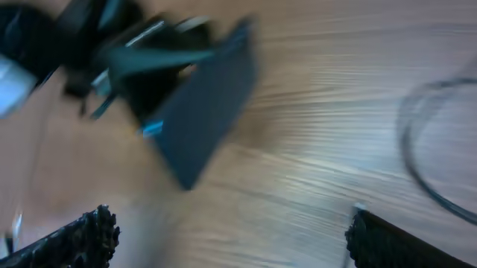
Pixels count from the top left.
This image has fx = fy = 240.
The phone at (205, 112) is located 11 centimeters from the end effector's fingertips.
